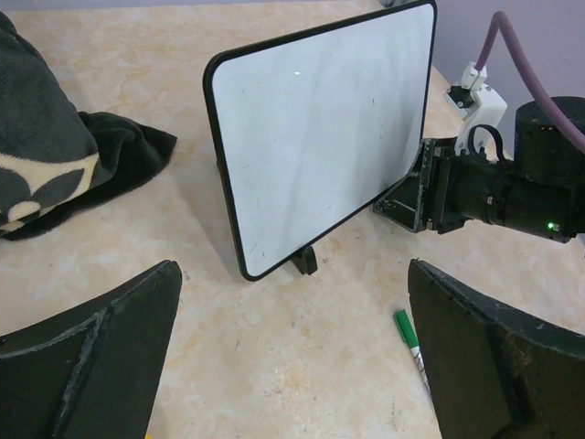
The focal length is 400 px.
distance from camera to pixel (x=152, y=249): 38.8 centimetres.
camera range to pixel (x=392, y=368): 41.5 centimetres.
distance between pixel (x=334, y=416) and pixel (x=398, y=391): 7.8 centimetres.
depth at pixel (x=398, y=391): 40.4 centimetres.
